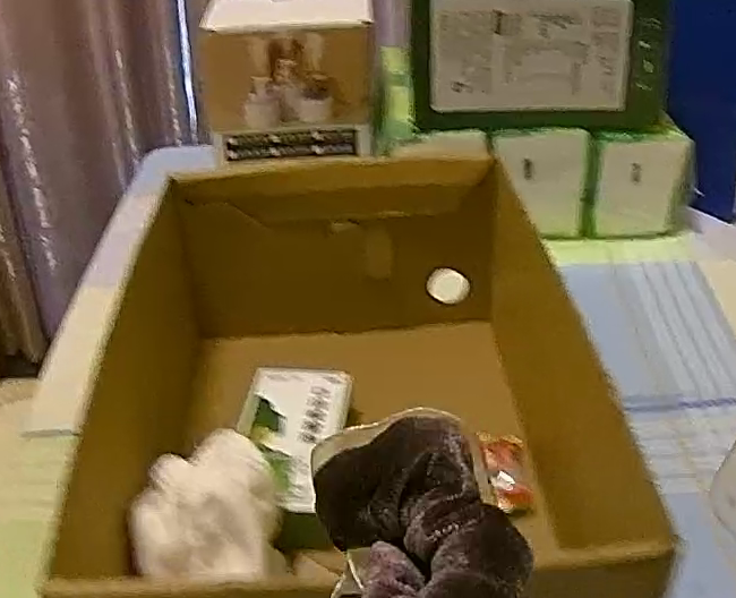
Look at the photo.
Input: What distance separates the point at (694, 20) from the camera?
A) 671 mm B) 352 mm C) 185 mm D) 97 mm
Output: A)
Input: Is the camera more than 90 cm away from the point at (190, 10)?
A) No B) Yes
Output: B)
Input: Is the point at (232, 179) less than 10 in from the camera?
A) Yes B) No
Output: B)
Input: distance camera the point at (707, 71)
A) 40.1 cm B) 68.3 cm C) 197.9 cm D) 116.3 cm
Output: B)
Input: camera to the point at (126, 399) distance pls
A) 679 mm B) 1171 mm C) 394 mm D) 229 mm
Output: C)
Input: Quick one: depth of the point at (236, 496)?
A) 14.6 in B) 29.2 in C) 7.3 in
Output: A)
